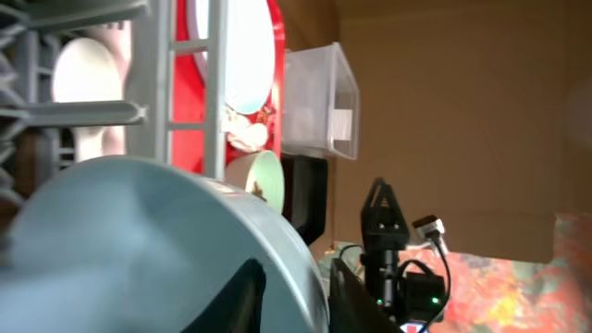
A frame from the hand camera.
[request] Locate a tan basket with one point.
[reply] This image doesn't seem to have a tan basket in it.
[request] Does this frame include the plate?
[reply] Yes.
